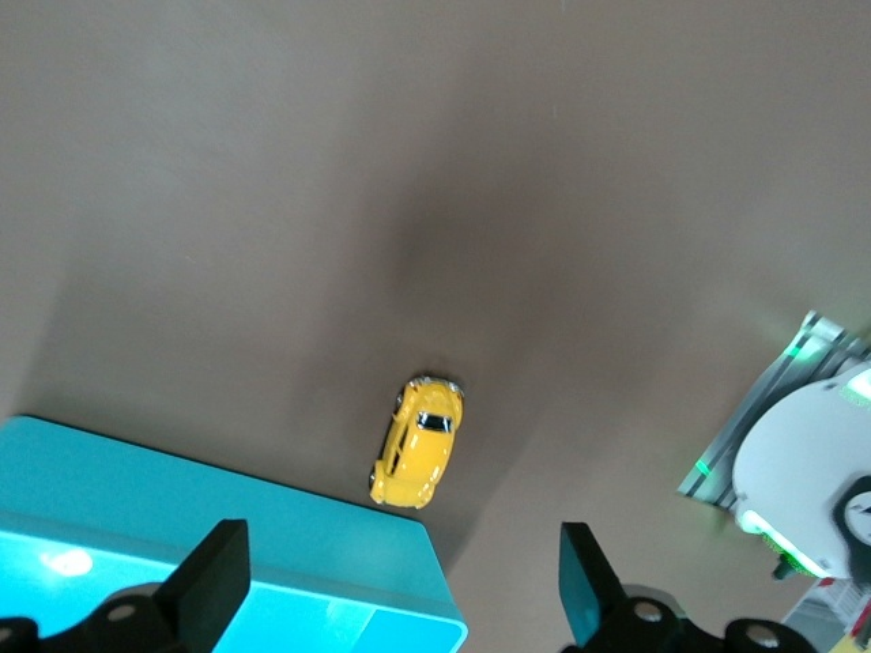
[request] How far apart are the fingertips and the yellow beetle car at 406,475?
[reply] 21.7 cm
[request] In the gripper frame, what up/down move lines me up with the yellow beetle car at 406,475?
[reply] 5.9 cm down
